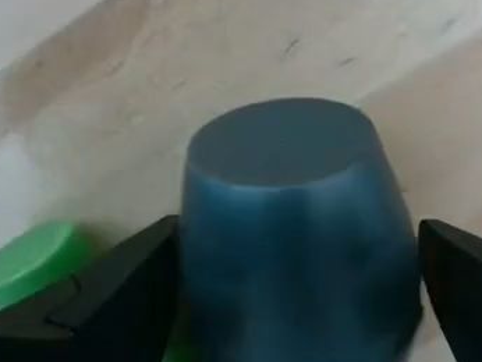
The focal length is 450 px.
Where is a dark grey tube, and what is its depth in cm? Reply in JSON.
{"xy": [293, 252], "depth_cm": 8.2}
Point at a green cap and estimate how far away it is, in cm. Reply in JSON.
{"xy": [32, 263], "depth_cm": 9.7}
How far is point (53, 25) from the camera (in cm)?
9.5
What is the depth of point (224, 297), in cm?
8.6
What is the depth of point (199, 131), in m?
0.10
